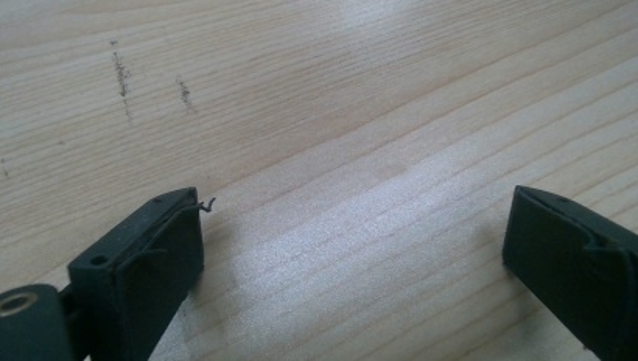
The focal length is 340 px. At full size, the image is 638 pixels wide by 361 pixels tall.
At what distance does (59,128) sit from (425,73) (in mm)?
135

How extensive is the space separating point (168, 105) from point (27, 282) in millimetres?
70

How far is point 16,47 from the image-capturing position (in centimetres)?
13.4

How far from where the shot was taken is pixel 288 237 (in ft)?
0.338

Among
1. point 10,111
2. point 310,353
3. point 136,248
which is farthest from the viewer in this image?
point 10,111

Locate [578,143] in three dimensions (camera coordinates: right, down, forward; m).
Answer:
(0.088, -0.012, 0.115)

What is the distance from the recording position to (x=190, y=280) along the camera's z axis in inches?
3.37

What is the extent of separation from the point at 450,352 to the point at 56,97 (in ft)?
0.518

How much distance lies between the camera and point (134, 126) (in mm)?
119

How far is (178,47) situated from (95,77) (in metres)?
0.033

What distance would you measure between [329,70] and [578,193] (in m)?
0.094

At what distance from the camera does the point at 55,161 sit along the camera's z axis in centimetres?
11.4

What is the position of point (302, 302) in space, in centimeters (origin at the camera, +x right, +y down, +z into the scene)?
(-0.5, 3.5, 9.5)

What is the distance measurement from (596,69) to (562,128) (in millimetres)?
33

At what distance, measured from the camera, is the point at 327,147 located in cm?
11.5

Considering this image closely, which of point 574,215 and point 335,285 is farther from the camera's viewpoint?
point 335,285

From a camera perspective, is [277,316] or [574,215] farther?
[277,316]

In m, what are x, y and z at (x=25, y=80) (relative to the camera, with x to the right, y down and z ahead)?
(-0.112, -0.038, 0.128)

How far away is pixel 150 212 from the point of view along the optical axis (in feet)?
0.246

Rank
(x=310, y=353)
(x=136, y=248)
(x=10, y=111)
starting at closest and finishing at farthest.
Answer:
(x=136, y=248) < (x=310, y=353) < (x=10, y=111)

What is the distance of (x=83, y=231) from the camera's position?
10.4 cm

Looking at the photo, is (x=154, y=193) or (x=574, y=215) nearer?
(x=574, y=215)

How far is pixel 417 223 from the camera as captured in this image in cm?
10.5
